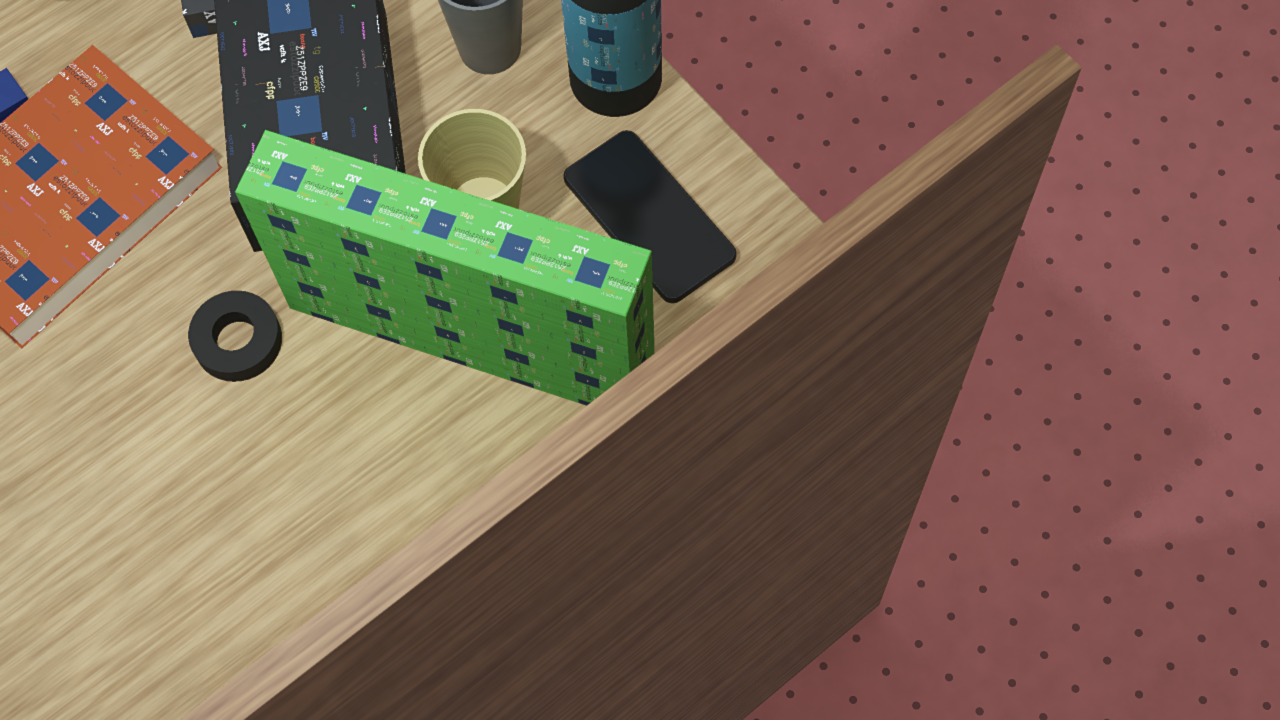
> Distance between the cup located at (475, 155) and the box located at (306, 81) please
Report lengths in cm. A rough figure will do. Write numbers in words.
fourteen centimetres
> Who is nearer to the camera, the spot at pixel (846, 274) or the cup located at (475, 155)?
the spot at pixel (846, 274)
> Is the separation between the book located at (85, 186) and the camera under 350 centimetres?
yes
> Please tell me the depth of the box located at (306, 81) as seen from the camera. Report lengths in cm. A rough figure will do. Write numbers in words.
one hundred forty-four centimetres
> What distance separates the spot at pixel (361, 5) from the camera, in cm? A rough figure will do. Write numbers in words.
one hundred forty-seven centimetres
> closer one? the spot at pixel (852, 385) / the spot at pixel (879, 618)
the spot at pixel (852, 385)
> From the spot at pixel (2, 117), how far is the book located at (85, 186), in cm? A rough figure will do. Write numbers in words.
eleven centimetres
